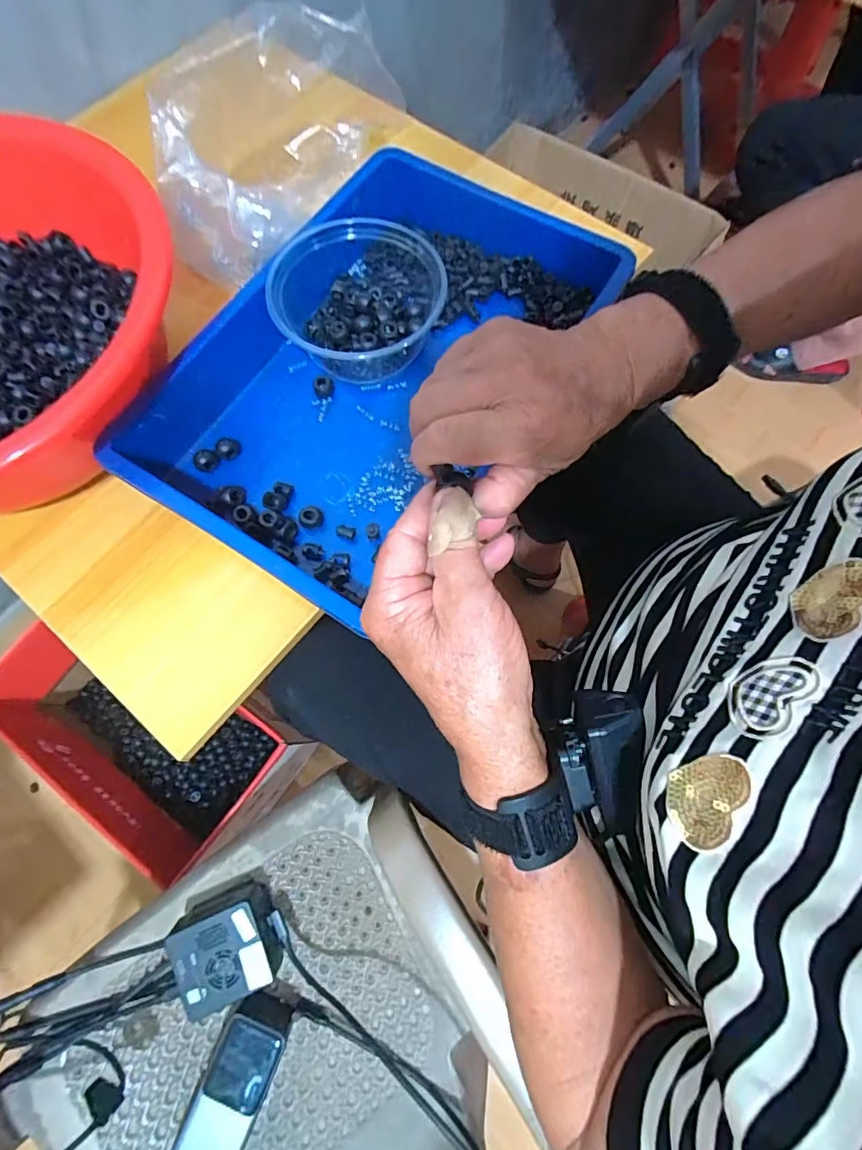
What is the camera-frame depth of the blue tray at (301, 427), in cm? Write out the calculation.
Opposite edges: (491, 190), (220, 543)
Actual size across the line of sight ≈ 35.9 cm
Size in the image = √((491 - 220)² + (543 - 190)²) = 445 px
Focal length ≈ 490 px
Distance from the camera = focal length · actual size / size in the image = 490 · 35.9 / 445 = 39.5 cm
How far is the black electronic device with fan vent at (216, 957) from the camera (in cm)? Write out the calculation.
Opposite edges: (165, 957), (275, 908)
Actual size across the line of sight ≈ 10.9 cm
Size in the image = √((275 - 165)² + (957 - 908)²) = 120 px
Distance from the camera = focal length · actual size / size in the image = 490 · 10.9 / 120 = 44.5 cm
